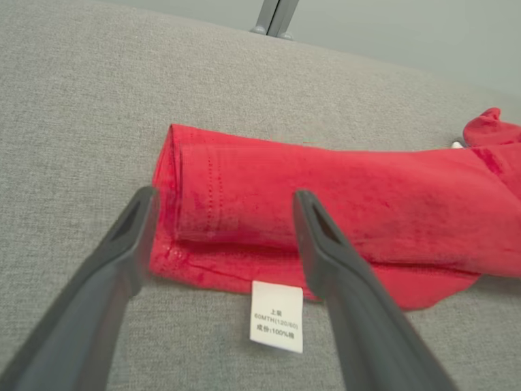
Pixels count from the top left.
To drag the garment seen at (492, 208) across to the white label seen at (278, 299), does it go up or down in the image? down
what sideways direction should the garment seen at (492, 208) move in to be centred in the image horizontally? left
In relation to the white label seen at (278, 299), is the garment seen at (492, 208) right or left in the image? right
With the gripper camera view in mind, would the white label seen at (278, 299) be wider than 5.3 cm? No
